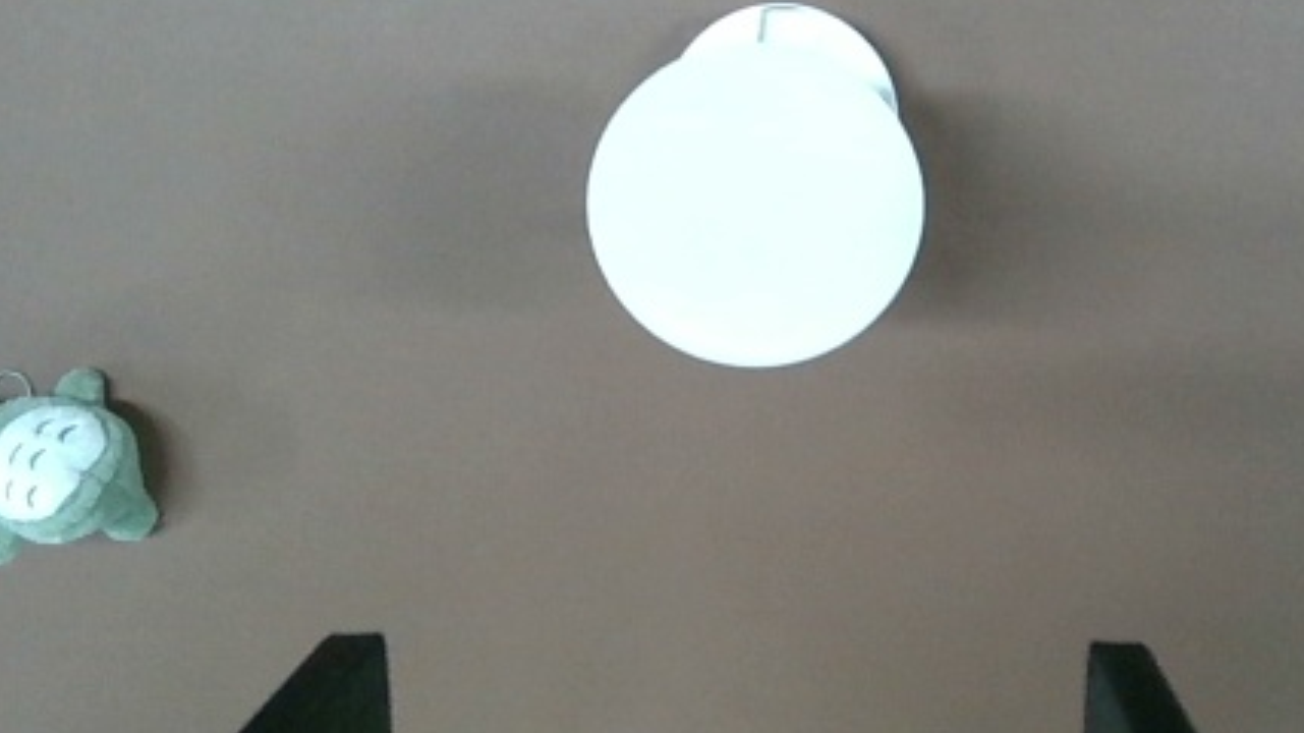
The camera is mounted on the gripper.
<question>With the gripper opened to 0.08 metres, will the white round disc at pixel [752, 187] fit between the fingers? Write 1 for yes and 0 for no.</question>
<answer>0</answer>
